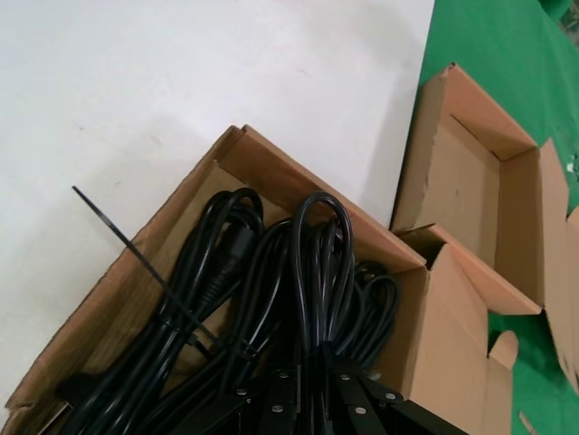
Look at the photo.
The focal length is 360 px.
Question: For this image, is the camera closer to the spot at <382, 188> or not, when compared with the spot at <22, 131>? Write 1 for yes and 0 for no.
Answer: 0

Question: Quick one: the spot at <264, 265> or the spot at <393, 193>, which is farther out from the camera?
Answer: The spot at <393, 193> is farther.

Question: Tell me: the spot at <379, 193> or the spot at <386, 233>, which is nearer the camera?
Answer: I'd say the spot at <386, 233>.

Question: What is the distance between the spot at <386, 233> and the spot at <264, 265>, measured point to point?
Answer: About 3.9 in.

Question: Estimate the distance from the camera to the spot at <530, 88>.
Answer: It's roughly 25.5 in from the lens.

